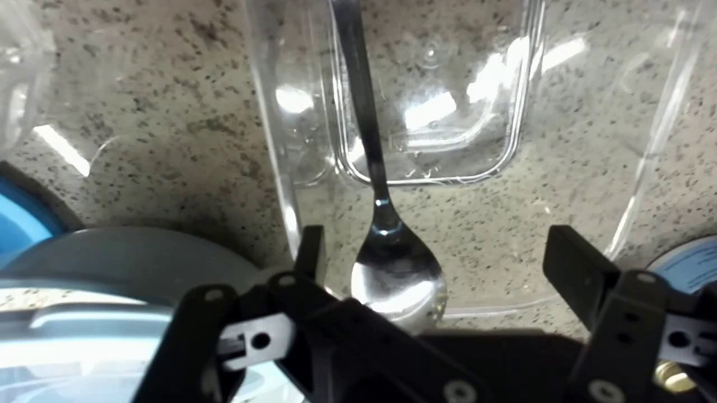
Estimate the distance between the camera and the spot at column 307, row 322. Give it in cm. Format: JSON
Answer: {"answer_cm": 9.6}
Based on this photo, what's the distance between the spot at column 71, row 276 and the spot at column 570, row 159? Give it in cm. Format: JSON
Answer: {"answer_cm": 24.3}
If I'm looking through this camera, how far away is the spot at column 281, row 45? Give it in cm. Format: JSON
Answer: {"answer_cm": 19.4}
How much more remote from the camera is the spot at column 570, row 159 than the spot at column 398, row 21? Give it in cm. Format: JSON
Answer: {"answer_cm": 4.2}
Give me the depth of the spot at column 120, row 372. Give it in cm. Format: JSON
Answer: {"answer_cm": 27.8}
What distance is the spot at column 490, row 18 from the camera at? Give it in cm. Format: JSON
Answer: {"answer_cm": 18.8}
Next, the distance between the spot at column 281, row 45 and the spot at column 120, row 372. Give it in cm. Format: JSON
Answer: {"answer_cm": 24.2}
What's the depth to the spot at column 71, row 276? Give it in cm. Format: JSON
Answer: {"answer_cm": 15.1}
